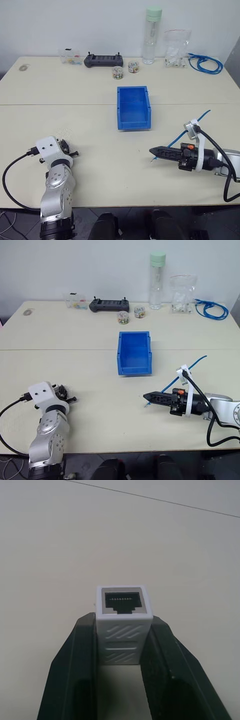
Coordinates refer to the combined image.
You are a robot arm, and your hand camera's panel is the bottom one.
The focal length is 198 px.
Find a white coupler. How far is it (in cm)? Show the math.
Position in the image: (121, 625)
Edge pixels: (96, 625), (150, 625)
Span in pixels = 150 − 96 = 54 px
Real span ≈ 2.0 cm
Distance from the camera = focal length × real span / span in pixels = 198 × 2.0 / 54 = 7.3 cm
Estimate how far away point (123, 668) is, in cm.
9.0
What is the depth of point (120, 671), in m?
0.089
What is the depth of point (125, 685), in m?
0.086
